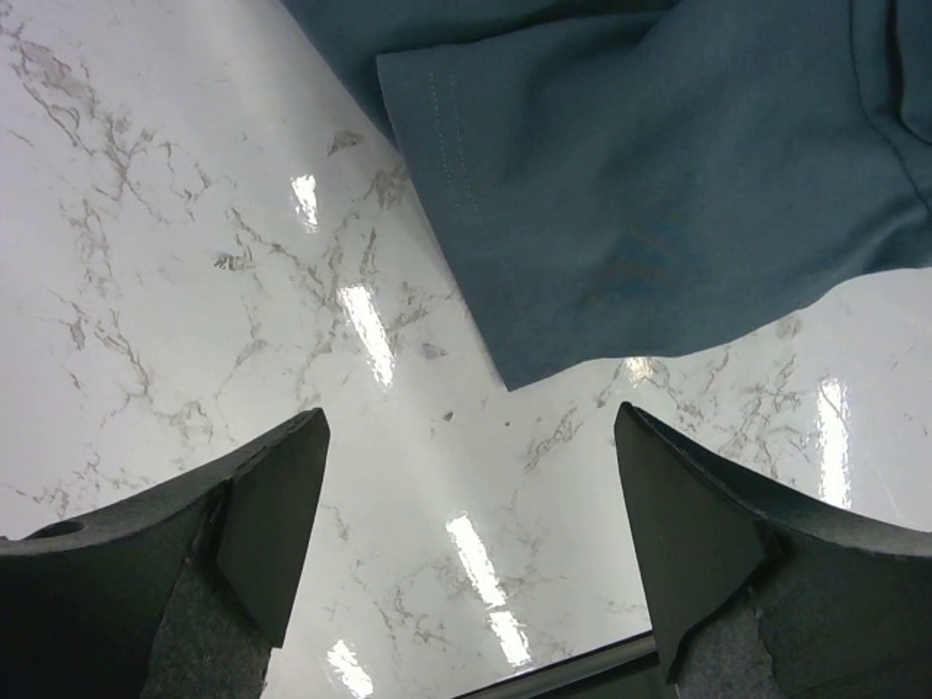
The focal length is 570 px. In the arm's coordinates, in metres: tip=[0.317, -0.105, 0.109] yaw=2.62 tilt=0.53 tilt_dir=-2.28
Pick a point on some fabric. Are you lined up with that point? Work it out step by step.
Fabric: pixel (645, 182)
Where the gripper would land: (446, 313)
Error right in the picture ≈ 0.076 m
Error up in the picture ≈ 0.053 m
Picture right, in the arm's axes = (cos(yaw), sin(yaw)) = (cos(2.62), sin(2.62)) = (-0.867, 0.498)
Picture up, in the arm's axes = (-sin(yaw), cos(yaw)) = (-0.498, -0.867)
Move = error right × picture right + error up × picture up = 0.076 × (-0.867, 0.498) + 0.053 × (-0.498, -0.867) = (-0.092, -0.008) m
New position = tip + move = (0.317, -0.105) + (-0.092, -0.008) = (0.225, -0.113) m
Distance to move = √((-0.092)² + (-0.008)²) = 0.092 m
Lined up (within 0.02 m)? 0.092 ≥ 0.02, so no
